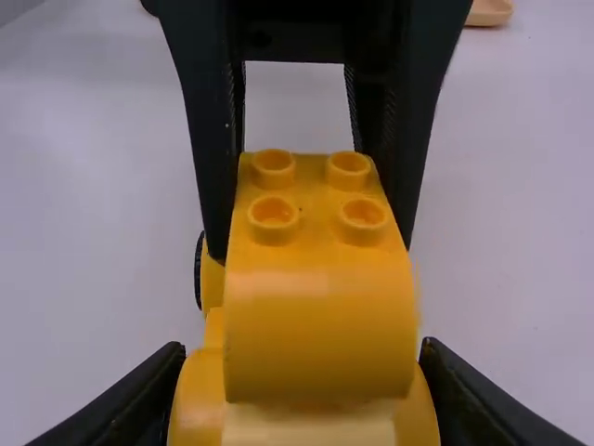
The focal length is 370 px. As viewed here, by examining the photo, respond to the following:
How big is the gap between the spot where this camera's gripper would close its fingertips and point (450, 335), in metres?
0.058

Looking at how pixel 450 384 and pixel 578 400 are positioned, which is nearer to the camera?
pixel 450 384

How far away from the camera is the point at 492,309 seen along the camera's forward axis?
0.428 feet

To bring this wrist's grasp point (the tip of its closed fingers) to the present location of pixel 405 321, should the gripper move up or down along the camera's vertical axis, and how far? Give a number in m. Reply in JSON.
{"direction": "up", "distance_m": 0.020}

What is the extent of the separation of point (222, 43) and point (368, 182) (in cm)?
3.9

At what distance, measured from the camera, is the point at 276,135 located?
0.207 meters

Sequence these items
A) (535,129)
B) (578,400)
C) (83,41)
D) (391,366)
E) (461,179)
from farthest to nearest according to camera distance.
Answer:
(83,41) → (535,129) → (461,179) → (578,400) → (391,366)

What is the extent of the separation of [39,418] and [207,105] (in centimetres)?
9.9

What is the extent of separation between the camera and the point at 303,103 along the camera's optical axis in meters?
0.234

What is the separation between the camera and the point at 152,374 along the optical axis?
7.5 centimetres

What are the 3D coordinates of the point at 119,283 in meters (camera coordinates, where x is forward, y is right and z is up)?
(0.133, -0.066, -0.021)

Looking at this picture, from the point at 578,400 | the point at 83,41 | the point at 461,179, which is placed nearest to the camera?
the point at 578,400

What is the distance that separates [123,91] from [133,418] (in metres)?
0.229

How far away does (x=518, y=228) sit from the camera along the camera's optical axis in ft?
0.528

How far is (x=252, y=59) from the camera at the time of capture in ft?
0.415

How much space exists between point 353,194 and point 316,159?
0.016 metres

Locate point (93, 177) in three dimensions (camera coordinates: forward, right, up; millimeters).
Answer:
(176, -100, 24)

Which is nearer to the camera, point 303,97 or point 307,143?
point 307,143

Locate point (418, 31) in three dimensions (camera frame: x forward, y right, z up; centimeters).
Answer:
(6.9, 2.3, 3.8)

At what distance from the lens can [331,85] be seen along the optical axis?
0.838ft

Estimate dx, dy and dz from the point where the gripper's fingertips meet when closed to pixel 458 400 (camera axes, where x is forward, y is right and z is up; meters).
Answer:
(-0.024, 0.031, 0.001)

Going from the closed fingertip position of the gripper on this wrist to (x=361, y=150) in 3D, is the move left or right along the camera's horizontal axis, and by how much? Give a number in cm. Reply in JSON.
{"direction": "right", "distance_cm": 1.7}

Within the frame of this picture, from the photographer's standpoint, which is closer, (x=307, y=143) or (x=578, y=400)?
(x=578, y=400)

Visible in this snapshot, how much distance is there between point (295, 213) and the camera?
0.065 meters

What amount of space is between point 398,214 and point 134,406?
0.063 meters

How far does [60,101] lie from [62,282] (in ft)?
0.491

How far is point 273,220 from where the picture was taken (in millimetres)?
67
